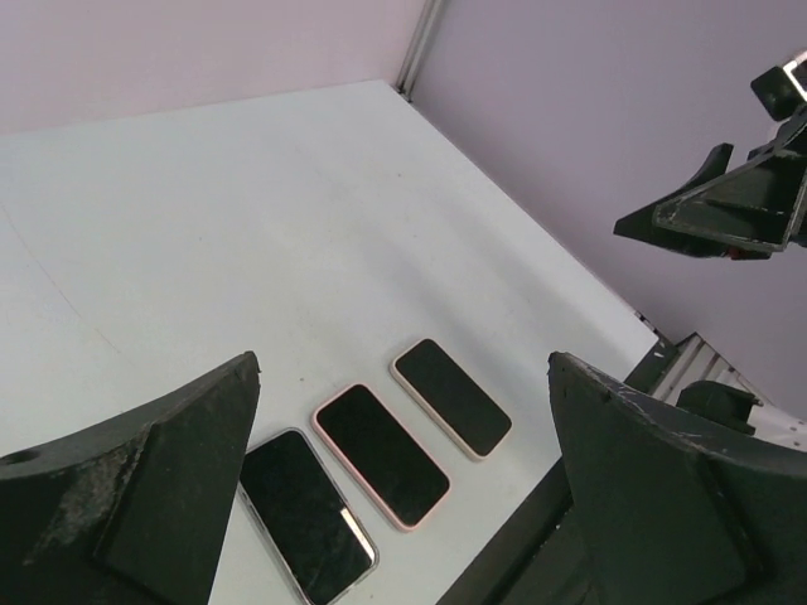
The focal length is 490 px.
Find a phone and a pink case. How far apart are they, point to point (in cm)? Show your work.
Phone: pixel (295, 503), depth ≈ 43.8 cm
Pink case: pixel (341, 456), depth ≈ 47.8 cm
Difference in the image plane ≈ 4.6 cm
Depth difference = 47.8 - 43.8 = 4.0 cm
Straight-line distance = sqrt(difference in the image plane^2 + depth difference^2) = sqrt(4.6^2 + 4.0^2) = 6.1 cm
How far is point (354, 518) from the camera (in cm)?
44.9
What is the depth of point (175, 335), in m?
0.501
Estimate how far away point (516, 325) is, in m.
0.682
